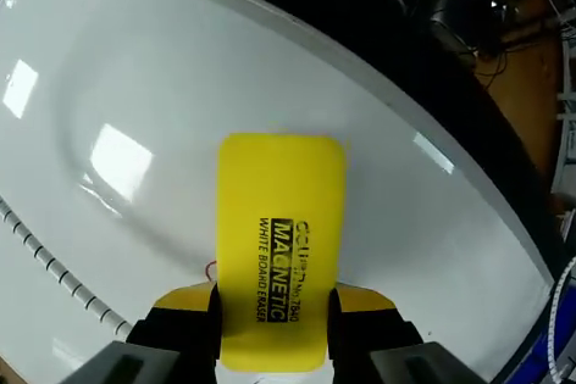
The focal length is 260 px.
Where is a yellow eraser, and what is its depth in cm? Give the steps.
Position in the image: (281, 182)
Endpoints: (216, 251), (338, 254)
Apparent size = sqrt((338 - 216)^2 + (254 - 251)^2) = 122 px
Real size: about 4.8 cm
Depth = focal length * real size / apparent size = 260 * 4.8 / 122 = 10.2 cm
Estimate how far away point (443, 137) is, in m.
0.15
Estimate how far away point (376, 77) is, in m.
0.14
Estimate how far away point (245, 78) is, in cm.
14.0
